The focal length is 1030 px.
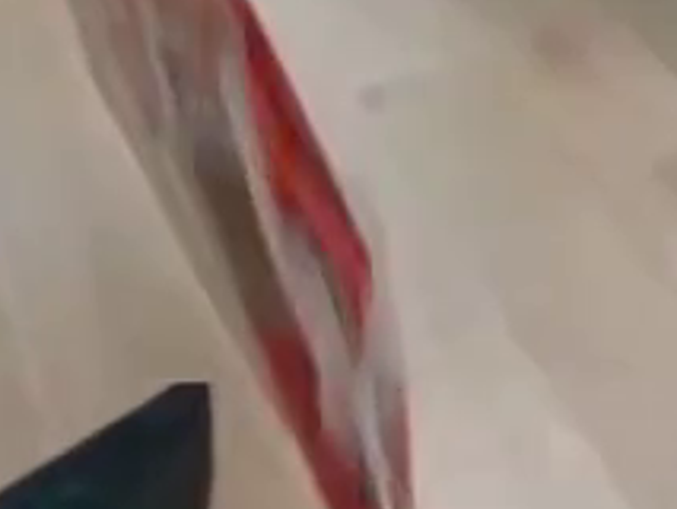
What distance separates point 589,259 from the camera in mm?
269

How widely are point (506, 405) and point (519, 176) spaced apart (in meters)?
0.079

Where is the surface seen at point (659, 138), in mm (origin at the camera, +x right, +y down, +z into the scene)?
(94, -34, 299)

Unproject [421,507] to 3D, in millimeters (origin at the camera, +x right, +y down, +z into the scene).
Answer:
(18, 55, 224)

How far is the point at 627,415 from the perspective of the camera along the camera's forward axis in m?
0.236

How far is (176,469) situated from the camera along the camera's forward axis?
0.287 ft

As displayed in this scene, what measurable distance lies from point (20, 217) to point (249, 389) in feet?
0.314

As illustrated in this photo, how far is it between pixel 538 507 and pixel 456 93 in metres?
0.144

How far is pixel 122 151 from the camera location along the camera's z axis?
0.315 m

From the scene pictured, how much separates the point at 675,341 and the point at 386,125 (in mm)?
111

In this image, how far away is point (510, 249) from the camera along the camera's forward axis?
0.899 ft

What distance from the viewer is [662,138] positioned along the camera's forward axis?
299 mm

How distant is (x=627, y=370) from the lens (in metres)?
0.244

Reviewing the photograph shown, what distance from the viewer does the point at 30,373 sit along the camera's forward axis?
0.258m

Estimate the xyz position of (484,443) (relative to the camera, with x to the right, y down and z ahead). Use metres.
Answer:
(0.033, 0.043, 0.234)

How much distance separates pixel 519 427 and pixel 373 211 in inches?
3.15

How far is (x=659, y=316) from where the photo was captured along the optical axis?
255 mm
